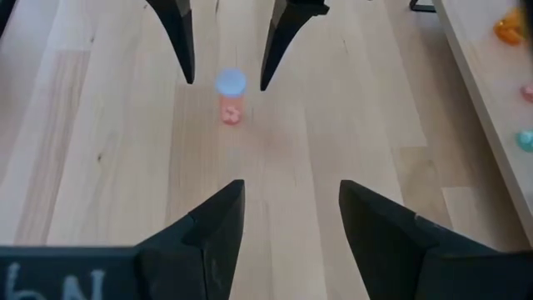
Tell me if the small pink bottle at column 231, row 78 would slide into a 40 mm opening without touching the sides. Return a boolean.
true
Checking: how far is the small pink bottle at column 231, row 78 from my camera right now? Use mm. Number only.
235
